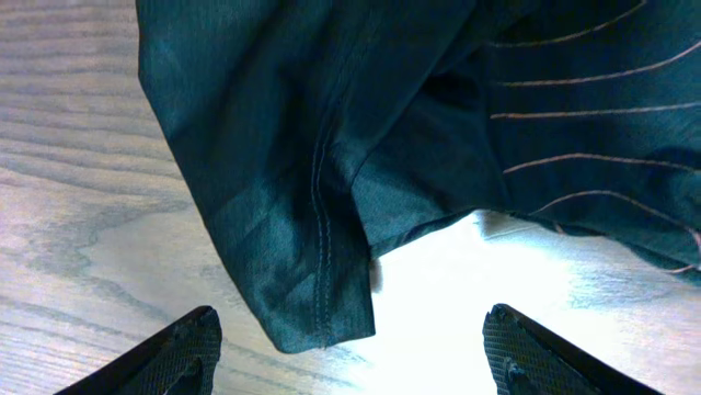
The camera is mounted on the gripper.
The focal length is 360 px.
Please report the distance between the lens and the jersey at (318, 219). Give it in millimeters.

About 98 millimetres.

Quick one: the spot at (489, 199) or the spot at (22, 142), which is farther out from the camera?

Looks like the spot at (22, 142).

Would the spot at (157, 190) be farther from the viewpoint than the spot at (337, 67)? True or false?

true

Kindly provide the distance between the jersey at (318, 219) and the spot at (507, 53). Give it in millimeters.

Estimated: 65 millimetres.

